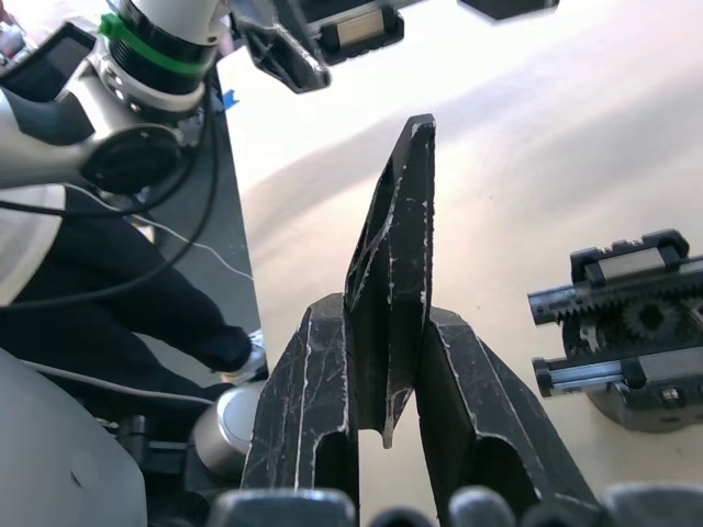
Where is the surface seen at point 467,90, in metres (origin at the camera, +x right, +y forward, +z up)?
(0.091, 0.346, 0.137)

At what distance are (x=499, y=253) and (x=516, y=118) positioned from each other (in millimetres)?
115

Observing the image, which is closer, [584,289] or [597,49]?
[584,289]

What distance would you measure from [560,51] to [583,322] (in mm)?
256

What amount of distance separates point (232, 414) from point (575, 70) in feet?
1.213

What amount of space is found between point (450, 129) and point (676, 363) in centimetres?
24.1

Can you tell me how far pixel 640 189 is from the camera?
9.18 inches

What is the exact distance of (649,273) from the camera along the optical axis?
142 millimetres

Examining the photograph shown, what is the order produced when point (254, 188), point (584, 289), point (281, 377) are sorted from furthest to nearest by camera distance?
point (254, 188), point (584, 289), point (281, 377)

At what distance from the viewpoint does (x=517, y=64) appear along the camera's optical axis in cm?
33.6

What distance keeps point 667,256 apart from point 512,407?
0.381 feet

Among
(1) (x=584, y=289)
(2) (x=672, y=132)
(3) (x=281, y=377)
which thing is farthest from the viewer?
(2) (x=672, y=132)

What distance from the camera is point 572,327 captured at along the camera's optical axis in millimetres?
159

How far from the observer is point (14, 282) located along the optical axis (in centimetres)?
59.4

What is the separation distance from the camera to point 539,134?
28.7cm

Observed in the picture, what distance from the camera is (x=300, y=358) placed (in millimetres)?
68

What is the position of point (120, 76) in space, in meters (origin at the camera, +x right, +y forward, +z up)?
(-0.142, 0.259, 0.112)

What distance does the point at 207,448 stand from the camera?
0.352 m

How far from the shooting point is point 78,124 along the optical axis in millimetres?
269

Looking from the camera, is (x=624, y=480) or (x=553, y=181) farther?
(x=553, y=181)

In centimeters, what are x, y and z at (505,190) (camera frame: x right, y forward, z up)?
(9.6, 27.4, 4.4)

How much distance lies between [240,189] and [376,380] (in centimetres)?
36.8
